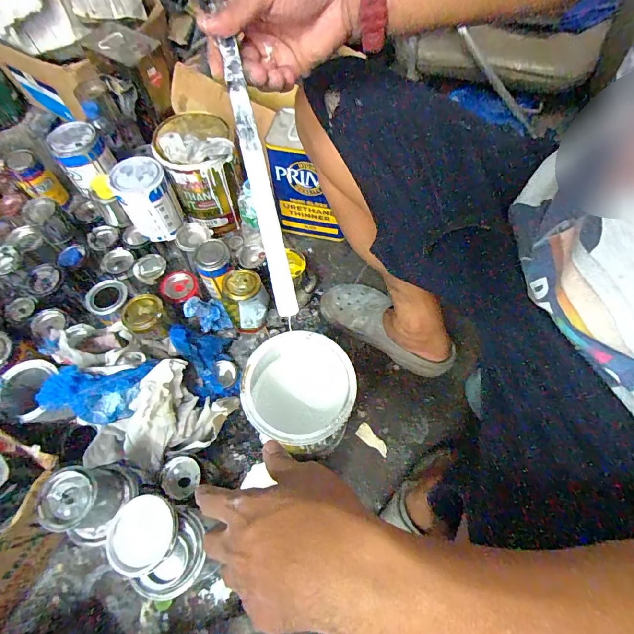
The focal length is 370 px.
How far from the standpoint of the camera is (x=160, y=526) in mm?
508

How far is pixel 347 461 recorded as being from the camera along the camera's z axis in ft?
2.21

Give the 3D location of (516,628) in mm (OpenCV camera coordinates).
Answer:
(91, 143, 171)

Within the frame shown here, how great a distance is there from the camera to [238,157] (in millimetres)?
748

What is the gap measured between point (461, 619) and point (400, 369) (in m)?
0.58

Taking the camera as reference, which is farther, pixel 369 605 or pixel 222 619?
pixel 222 619

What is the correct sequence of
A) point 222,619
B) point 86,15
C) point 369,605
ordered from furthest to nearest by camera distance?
point 86,15, point 222,619, point 369,605

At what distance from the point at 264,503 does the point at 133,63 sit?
3.133ft

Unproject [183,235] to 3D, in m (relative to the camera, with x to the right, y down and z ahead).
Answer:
(-0.283, -0.174, 0.792)

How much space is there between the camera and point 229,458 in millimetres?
672

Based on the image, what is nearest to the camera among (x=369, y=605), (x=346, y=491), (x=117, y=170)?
(x=369, y=605)

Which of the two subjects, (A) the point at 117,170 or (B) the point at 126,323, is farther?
(A) the point at 117,170

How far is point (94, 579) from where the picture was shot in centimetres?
59.7

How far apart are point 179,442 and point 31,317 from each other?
39.1 cm

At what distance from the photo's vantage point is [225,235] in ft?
2.96

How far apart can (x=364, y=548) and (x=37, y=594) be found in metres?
0.67

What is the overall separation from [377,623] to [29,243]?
96.9 centimetres

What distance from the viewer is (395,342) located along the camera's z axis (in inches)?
27.57

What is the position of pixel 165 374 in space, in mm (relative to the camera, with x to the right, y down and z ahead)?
(-262, 99, 644)

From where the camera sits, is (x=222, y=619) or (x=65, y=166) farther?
(x=65, y=166)

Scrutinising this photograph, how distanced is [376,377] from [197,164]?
546 millimetres

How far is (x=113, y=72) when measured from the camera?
2.665 ft

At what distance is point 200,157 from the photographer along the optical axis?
0.71 meters
